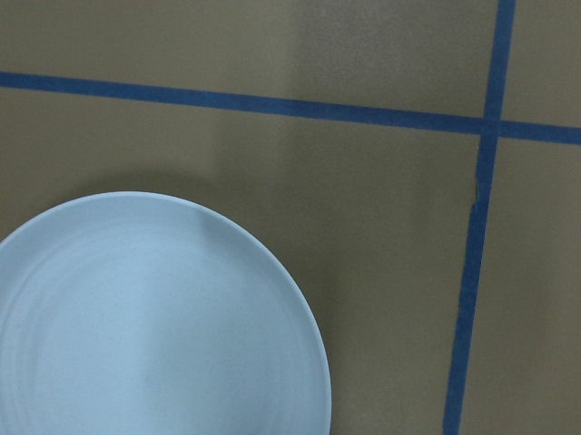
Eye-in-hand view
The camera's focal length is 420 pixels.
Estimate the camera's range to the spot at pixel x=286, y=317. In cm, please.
24.2 centimeters
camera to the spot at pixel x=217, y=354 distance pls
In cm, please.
25.7 centimeters
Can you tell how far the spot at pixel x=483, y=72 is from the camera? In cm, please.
24.8 centimeters
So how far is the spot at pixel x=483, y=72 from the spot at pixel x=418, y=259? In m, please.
0.118 meters
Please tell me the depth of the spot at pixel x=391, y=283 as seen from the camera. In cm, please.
25.2 centimeters
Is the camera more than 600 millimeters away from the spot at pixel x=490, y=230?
No
